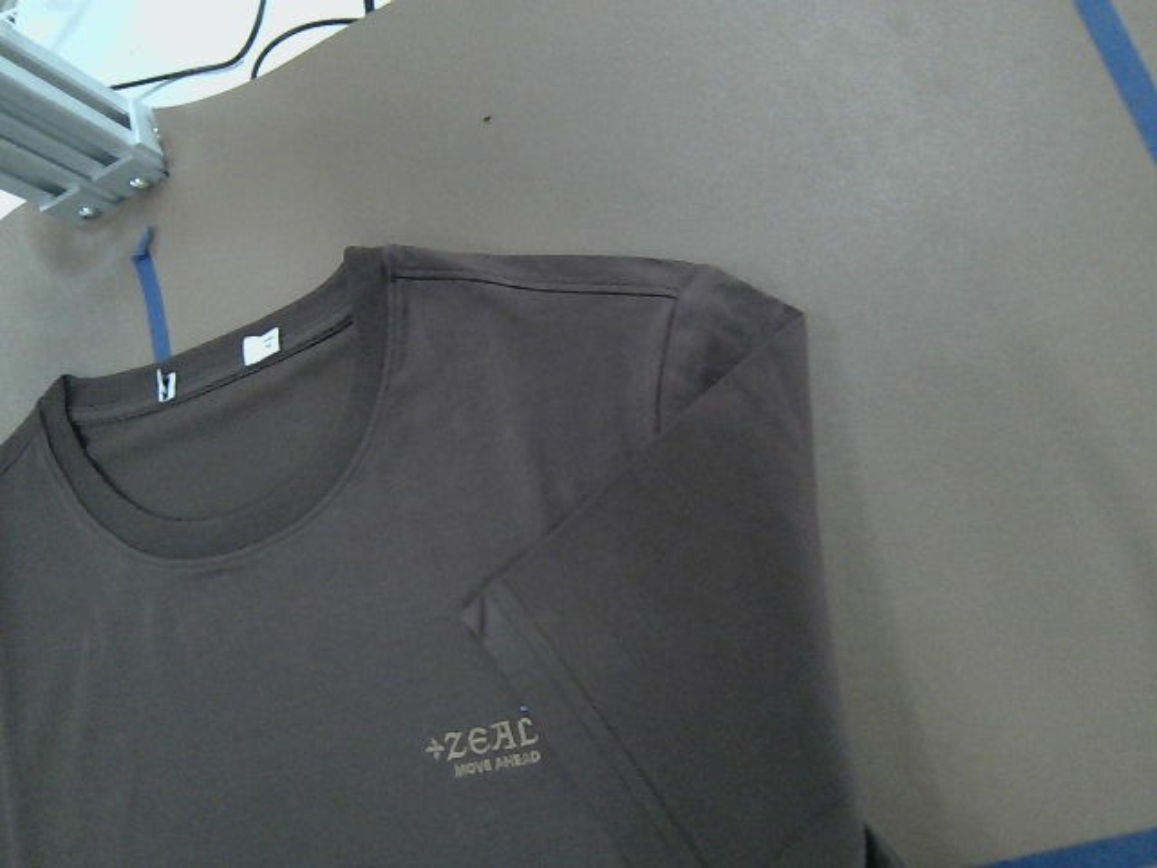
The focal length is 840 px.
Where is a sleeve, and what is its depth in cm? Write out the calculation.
Position in the image: (657, 632)
Edge pixels: (469, 603), (817, 563)
Span in the image = sqrt((817 - 469)^2 + (603 - 563)^2) = 350 px
Actual span ≈ 13.0 cm
Distance = focal length * actual span / span in the image = 840 * 13.0 / 350 = 31.2 cm
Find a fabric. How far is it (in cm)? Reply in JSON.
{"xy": [427, 570], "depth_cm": 33.1}
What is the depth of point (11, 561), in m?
0.403
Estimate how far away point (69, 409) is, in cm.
40.6
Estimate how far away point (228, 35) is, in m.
0.553
